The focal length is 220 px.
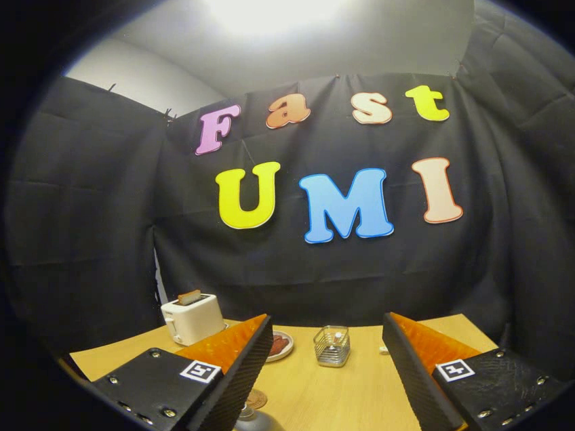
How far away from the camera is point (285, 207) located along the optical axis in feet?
2.811

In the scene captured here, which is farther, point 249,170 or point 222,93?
point 222,93

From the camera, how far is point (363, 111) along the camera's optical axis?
2.772 ft

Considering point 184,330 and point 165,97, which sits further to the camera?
point 165,97

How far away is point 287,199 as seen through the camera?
0.860 m

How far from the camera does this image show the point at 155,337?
588 mm

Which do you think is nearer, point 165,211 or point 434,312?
point 434,312

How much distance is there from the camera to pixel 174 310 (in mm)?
554

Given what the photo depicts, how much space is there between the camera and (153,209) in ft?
3.714

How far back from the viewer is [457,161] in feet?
2.189

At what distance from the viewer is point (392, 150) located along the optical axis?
2.517ft

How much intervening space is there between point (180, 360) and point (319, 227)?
744mm

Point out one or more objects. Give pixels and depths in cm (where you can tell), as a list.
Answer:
- pale wood table [333,405]
- plate [288,350]: 47.7 cm
- glass cup [331,345]
- white toaster [192,318]: 56.2 cm
- brown coaster [255,399]

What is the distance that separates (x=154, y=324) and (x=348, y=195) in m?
1.245

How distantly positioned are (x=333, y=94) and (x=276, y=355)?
3.906 feet

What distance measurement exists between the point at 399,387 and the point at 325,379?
0.533 ft

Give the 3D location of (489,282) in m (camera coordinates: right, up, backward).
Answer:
(0.737, -0.275, -0.532)

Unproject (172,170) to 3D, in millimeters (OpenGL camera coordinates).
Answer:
(-665, 300, -1130)
